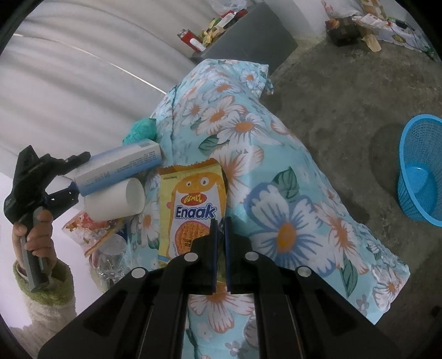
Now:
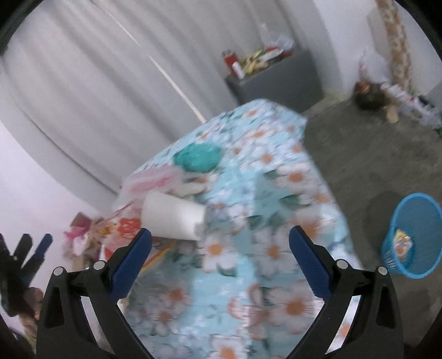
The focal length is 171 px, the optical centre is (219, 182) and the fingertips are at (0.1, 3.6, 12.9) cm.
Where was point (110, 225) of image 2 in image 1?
[76, 220]
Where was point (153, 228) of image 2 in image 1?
[97, 214]
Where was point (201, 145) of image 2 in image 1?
[137, 122]
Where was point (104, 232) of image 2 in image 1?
[71, 227]
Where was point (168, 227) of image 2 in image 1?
[107, 210]
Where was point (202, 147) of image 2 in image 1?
[138, 124]
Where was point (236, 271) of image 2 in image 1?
[158, 241]
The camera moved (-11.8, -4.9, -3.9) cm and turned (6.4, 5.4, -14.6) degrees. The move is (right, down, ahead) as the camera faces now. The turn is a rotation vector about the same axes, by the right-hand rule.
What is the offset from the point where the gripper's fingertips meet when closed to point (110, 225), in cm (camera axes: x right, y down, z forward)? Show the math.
Same point in image 1: (76, 220)
Lens distortion: too large to triangulate
Depth by eye ≈ 24.0 cm
Right of the camera ≈ -18.5 cm
Down from the camera ≈ 7.3 cm
Offset = (right, down, depth) - fingertips = (-18.5, 7.3, 24.0) - (0.1, 3.6, 12.9) = (-18.6, 3.7, 11.1) cm
Between the fingers? no
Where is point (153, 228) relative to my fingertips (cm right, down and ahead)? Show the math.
Same point in image 1: (97, 214)
Lens distortion: too large to triangulate
Depth by eye ≈ 21.5 cm
Right of the camera ≈ -9.0 cm
Down from the camera ≈ 6.3 cm
Offset = (right, down, depth) - fingertips = (-9.0, 6.3, 21.5) - (0.1, 3.6, 12.9) = (-9.1, 2.7, 8.6) cm
Between the fingers? no
